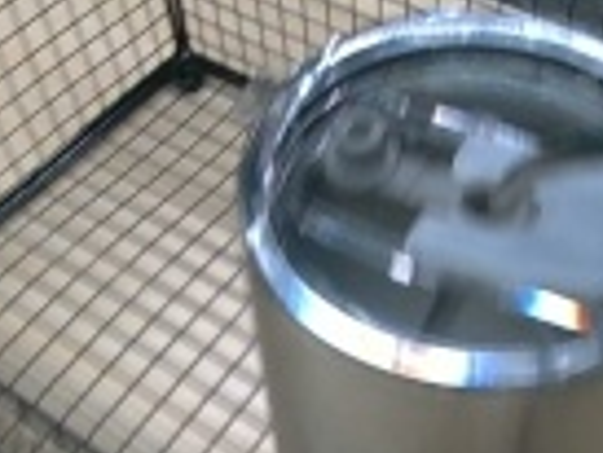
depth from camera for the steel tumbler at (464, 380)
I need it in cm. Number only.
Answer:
14.5
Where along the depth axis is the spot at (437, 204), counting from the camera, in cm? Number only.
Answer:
17.3
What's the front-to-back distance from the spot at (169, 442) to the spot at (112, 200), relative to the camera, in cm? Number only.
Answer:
8.2
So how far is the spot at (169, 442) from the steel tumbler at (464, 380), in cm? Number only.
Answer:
20.5
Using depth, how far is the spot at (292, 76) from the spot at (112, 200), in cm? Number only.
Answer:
23.9
